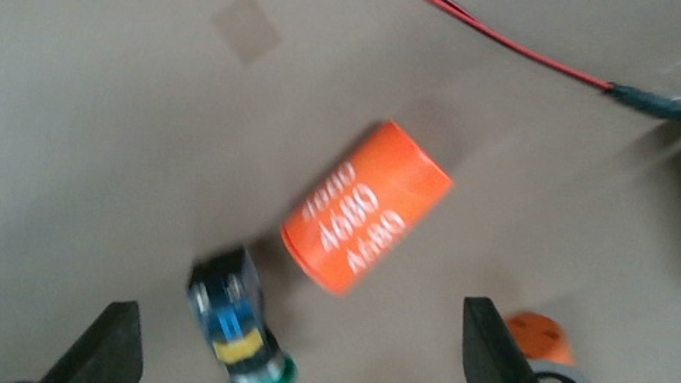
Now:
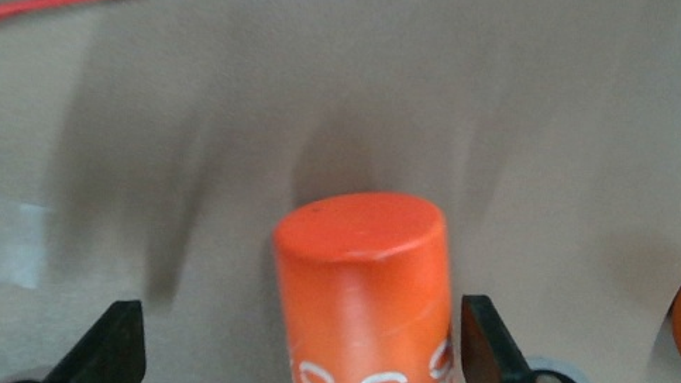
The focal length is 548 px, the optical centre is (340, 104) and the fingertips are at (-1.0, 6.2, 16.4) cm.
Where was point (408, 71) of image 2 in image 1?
[472, 105]
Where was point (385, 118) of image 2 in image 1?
[446, 117]
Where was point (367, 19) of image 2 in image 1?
[473, 67]
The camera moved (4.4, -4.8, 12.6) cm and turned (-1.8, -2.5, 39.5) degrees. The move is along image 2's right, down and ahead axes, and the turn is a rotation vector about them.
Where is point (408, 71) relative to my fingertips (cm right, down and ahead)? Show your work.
In image 1: (472, 105)
Lens distortion: small
With the camera's turn undone = (472, 105) rotated by (1.8, 2.5, -39.5) degrees = (460, -4)
Disparity in y = -4 - 71 = -75 px
Pixels from centre = -4 - 104 = -108 px
Depth = (focal length * move down - pixels from centre * move ahead) / disparity = (548 * (-4.8) - (-108) * 12.6) / (-75) = (-2630.4 - (-1360.8)) / (-75) = -1269.6 / (-75) = 16.9 cm
Right of the camera = (x - centre x) * depth / focal length = (408 - 340) * 16.9 / 548 = 2.1 cm
Down from the camera = (y - centre y) * depth / focal length = (71 - 104) * 16.9 / 548 = -1.0 cm
Offset = (right, down, depth) - fingertips = (2.1, -1.0, 16.9) - (-1.0, 6.2, 16.4) = (3.1, -7.2, 0.5) cm
Between the fingers? no
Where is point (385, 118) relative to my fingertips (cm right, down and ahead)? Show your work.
In image 1: (446, 117)
Lens distortion: small
With the camera's turn undone = (446, 117) rotated by (1.8, 2.5, -39.5) degrees = (447, 22)
Disparity in y = 22 - 118 = -96 px
Pixels from centre = 22 - 104 = -82 px
Depth = (focal length * move down - pixels from centre * move ahead) / disparity = (548 * (-4.8) - (-82) * 12.6) / (-96) = (-2630.4 - (-1033.2)) / (-96) = -1597.2 / (-96) = 16.6 cm
Right of the camera = (x - centre x) * depth / focal length = (385 - 340) * 16.6 / 548 = 1.4 cm
Down from the camera = (y - centre y) * depth / focal length = (118 - 104) * 16.6 / 548 = 0.4 cm
Offset = (right, down, depth) - fingertips = (1.4, 0.4, 16.6) - (-1.0, 6.2, 16.4) = (2.4, -5.8, 0.2) cm
Between the fingers? no
